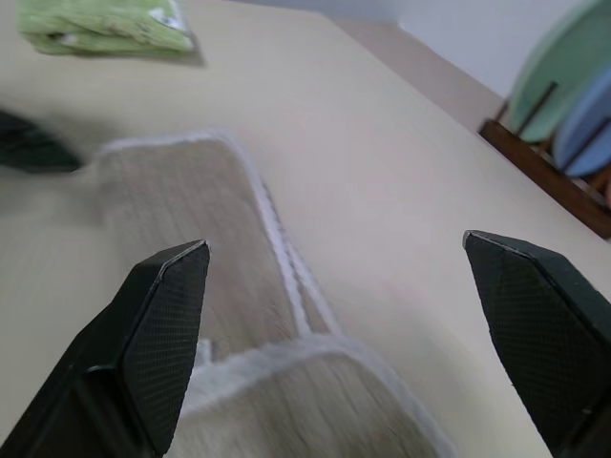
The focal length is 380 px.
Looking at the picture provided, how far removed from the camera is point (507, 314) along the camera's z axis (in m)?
0.081

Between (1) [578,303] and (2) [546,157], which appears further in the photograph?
(2) [546,157]

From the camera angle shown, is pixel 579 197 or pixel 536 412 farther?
pixel 579 197

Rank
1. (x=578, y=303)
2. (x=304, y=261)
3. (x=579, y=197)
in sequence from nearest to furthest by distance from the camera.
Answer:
(x=578, y=303)
(x=304, y=261)
(x=579, y=197)

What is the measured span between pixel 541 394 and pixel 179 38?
16.93 inches

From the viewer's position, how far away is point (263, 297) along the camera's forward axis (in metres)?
0.210

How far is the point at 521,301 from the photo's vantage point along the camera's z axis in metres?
0.076

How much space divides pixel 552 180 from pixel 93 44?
1.628 ft

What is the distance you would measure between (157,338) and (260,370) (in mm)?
119

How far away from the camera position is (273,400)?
167 mm

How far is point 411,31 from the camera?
72.7 centimetres

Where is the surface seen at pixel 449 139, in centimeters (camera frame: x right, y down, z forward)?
(17.6, -10.6, 44.7)

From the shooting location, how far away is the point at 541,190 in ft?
1.359

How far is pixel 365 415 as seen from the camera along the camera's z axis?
16.9 centimetres

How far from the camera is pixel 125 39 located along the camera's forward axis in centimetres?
37.2

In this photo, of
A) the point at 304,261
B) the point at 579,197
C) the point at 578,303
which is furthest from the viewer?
the point at 579,197

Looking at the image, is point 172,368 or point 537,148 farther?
point 537,148

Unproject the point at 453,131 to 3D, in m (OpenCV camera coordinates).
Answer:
(0.190, -0.122, 0.469)

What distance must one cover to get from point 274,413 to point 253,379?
0.71 inches

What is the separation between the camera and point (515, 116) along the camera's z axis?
0.461 meters

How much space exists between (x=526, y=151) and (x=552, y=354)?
0.442 metres

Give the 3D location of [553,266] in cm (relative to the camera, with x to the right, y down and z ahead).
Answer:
(4.8, 0.7, 7.1)
